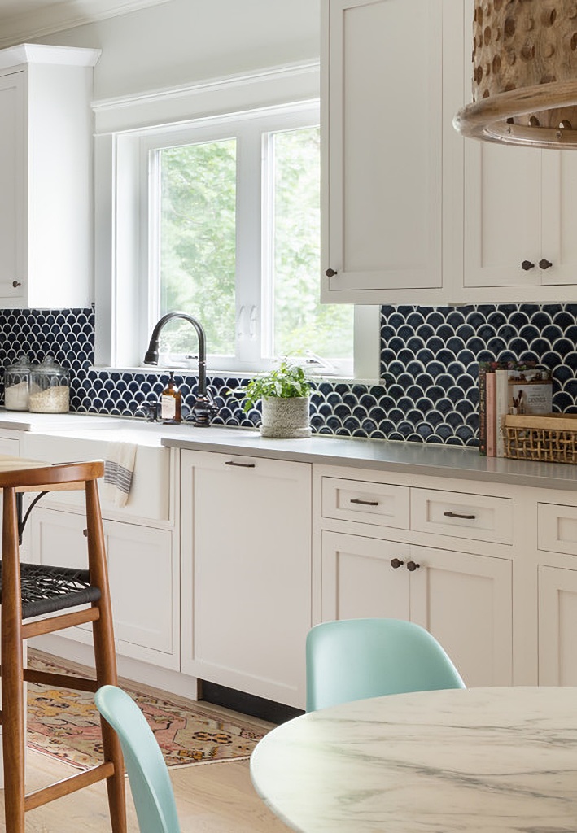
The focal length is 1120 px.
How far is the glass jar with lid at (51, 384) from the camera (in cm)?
518.4
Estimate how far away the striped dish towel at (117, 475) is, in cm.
402.7
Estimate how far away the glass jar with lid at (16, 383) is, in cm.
526.4
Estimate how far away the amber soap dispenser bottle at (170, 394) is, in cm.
463.7
